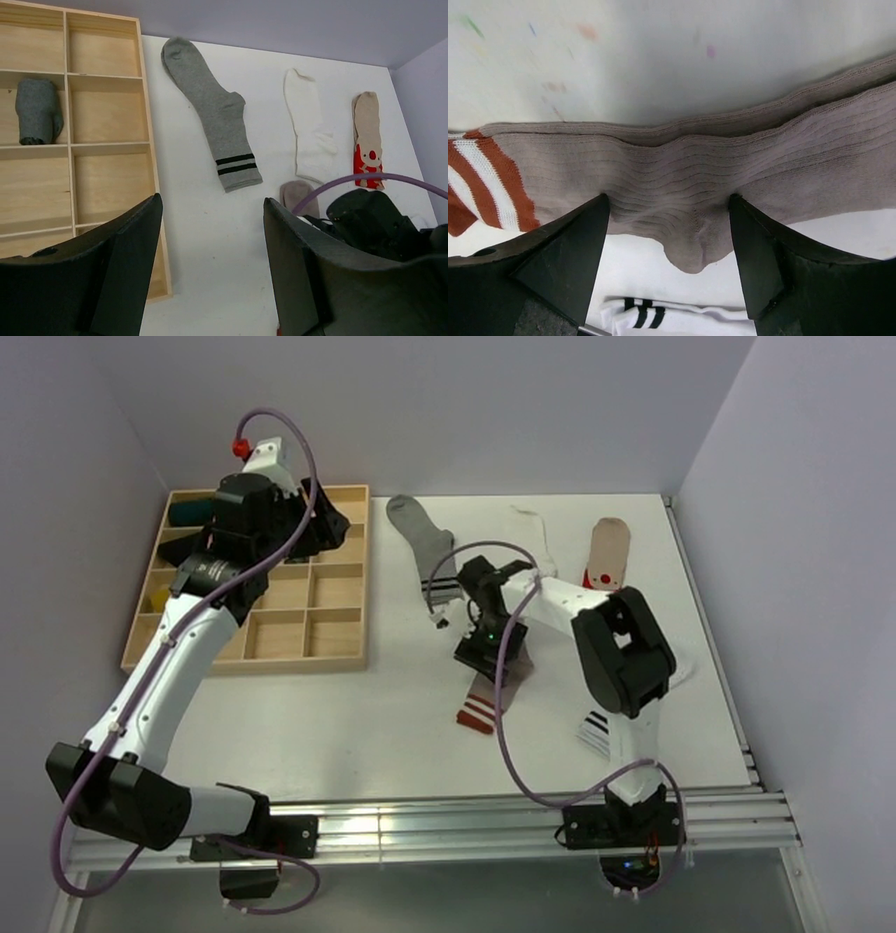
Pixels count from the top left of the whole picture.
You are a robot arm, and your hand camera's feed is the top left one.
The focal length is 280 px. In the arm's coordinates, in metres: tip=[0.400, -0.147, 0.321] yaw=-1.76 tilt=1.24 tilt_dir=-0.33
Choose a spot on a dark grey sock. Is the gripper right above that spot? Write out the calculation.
Dark grey sock: at (38, 111)
Where the gripper would land: (142, 241)
Error right in the image ≈ -0.159 m
Error up in the image ≈ 0.159 m
Image right, in the arm's axes = (cos(yaw), sin(yaw)) = (cos(-1.76), sin(-1.76)) = (-0.188, -0.982)
Image up, in the arm's axes = (-sin(yaw), cos(yaw)) = (0.982, -0.188)
Move = error right × image right + error up × image up = -0.159 × (-0.188, -0.982) + 0.159 × (0.982, -0.188) = (0.186, 0.126) m
Target = tip + move = (0.400, -0.147) + (0.186, 0.126) = (0.586, -0.021) m
Length of the move = √(0.186² + 0.126²) = 0.225 m
Lined up (within 0.02 m)? 0.225 ≥ 0.02, so no
